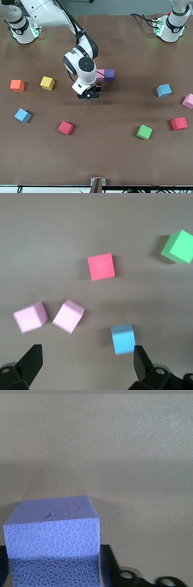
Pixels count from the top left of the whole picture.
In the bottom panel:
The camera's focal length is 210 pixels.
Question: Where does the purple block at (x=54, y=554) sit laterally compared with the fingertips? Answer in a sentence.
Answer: For the fingers to line up with the purple block at (x=54, y=554), the hand should shift 0.2 cm to the right.

